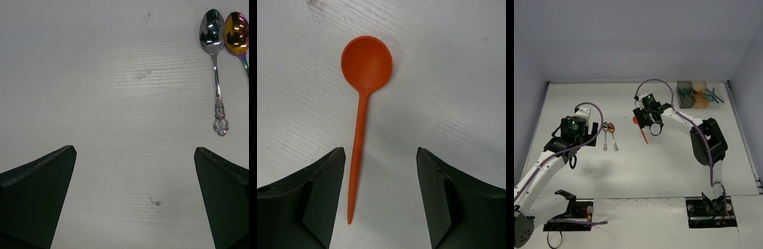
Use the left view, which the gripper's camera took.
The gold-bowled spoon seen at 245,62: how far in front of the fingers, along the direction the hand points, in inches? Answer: Approximately 6.0in.
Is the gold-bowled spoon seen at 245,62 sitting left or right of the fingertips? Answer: Right.
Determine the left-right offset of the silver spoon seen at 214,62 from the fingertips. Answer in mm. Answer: 103mm right.
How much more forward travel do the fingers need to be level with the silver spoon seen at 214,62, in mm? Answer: Approximately 161mm.
